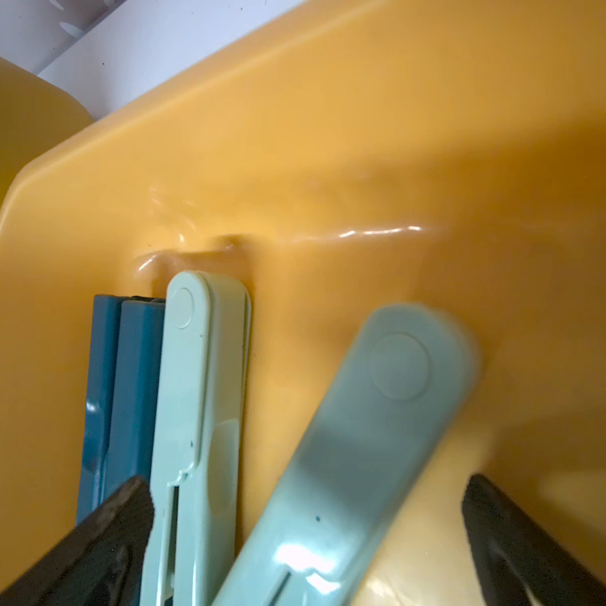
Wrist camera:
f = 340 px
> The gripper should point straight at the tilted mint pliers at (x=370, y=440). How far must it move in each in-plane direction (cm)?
Right 1.7 cm / up 1.4 cm.
